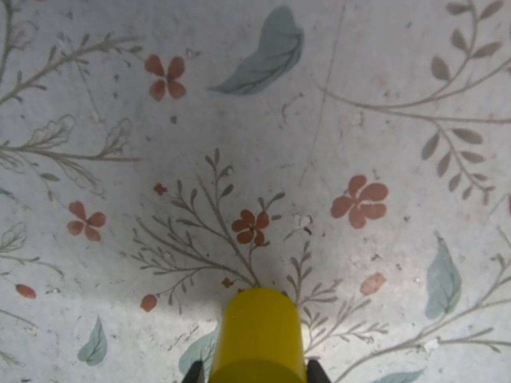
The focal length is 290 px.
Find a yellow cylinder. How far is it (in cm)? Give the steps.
Position in the image: (257, 381)
Opposite edges: (212, 362), (303, 362)
Apparent size = 303 − 212 = 91 px
Physical size ≈ 2.6 cm
Distance = focal length × physical size / apparent size = 290 × 2.6 / 91 = 8.3 cm
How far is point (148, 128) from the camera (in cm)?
8.8
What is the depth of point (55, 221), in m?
0.102
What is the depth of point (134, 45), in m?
0.081
